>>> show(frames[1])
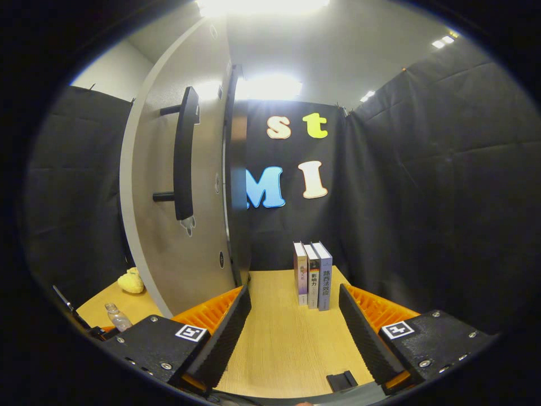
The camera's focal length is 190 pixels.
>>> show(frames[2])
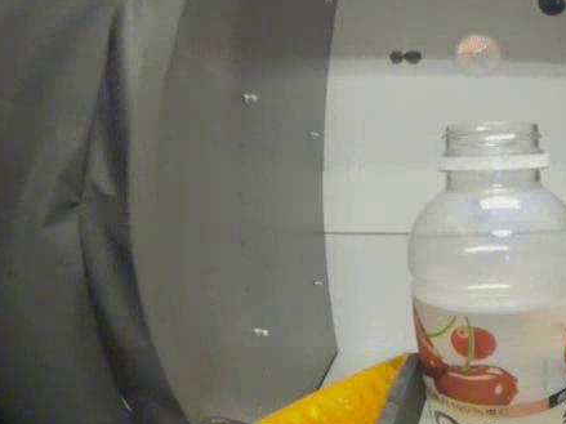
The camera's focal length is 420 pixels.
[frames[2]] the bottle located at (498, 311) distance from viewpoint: 10.6 cm
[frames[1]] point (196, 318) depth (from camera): 8.4 cm
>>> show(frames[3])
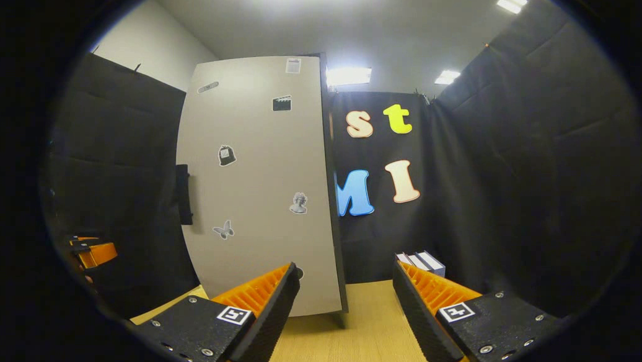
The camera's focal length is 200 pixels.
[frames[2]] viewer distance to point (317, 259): 43.0 cm
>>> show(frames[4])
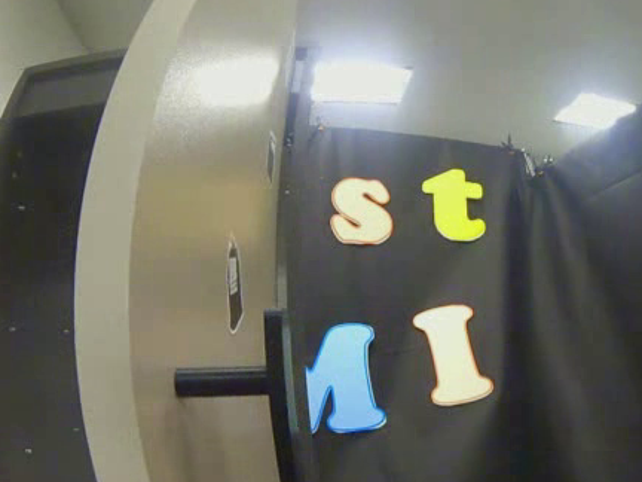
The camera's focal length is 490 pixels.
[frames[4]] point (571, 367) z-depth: 102.7 cm
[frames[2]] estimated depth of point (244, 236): 26.9 cm
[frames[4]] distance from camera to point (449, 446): 103.8 cm
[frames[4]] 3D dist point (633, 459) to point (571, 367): 31.9 cm
